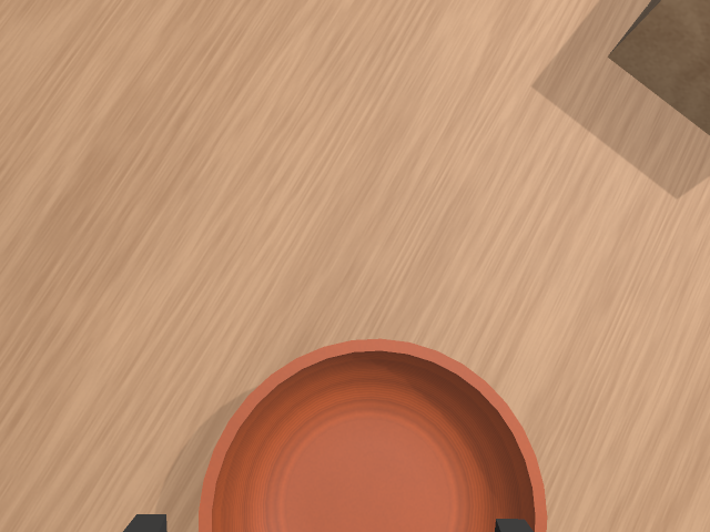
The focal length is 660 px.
Not the pixel distance, the real one: how far is the point at <519, 313> from the point at <149, 187>?
1: 17.9 cm 2: 28.5 cm 3: 45.4 cm 4: 11.2 cm
-> 4
the point at <637, 146> further than 10 cm from cam
1: No 2: Yes
-> 2
How far into the scene is the point at <145, 154>, counting from the camera?
1: 34.3 cm 2: 18.9 cm
-> 2
please estimate depth for the bowl near <372, 449>
1: 4.0 cm 2: 17.6 cm 3: 37.2 cm 4: 8.3 cm
-> 2
i need the depth for the point at <614, 106>
1: 20.7 cm 2: 216.2 cm 3: 98.9 cm 4: 45.2 cm
-> 1
Depth to the point at <632, 231>, please.
1: 20.0 cm 2: 43.8 cm 3: 9.1 cm
-> 1
If I drew a straight line from the point at <219, 409> to the bowl near <372, 449>, how long would it be?
1: 9.0 cm 2: 2.0 cm 3: 4.3 cm 4: 19.1 cm
-> 3
Measure how far the point at <145, 154> and the point at <637, 146> are from each other.
1: 23.0 cm 2: 35.7 cm 3: 14.9 cm
-> 3
